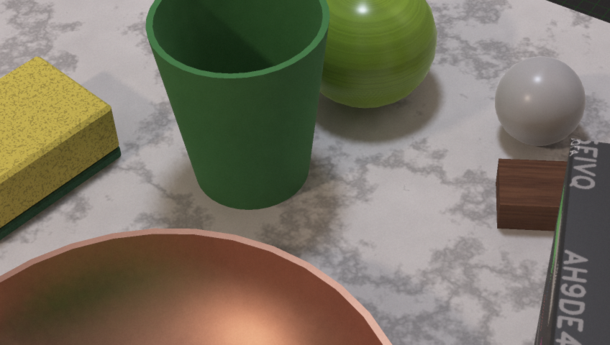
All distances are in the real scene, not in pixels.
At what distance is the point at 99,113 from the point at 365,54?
12.8cm

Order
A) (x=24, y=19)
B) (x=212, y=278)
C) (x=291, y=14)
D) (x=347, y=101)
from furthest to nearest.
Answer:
(x=24, y=19)
(x=347, y=101)
(x=291, y=14)
(x=212, y=278)

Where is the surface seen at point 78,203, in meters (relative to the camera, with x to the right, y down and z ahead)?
(-0.108, 0.015, 0.545)

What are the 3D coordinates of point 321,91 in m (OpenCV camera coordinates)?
(0.008, -0.040, 0.567)

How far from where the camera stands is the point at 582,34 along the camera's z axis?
618mm

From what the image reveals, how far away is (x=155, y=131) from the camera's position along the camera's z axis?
578 millimetres

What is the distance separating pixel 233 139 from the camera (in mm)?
496

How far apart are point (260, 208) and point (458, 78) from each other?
134mm

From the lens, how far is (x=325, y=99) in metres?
0.59

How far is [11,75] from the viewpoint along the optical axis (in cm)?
55.9

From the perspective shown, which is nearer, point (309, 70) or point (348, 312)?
point (348, 312)

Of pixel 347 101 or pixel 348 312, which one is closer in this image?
pixel 348 312

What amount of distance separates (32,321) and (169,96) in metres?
0.11

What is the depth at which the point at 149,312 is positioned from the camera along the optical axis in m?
0.47

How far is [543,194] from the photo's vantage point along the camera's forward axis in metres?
0.52

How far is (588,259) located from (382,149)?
1.037ft

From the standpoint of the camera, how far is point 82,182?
0.55 m

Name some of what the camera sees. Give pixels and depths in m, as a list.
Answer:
- cup (244,111): 0.481 m
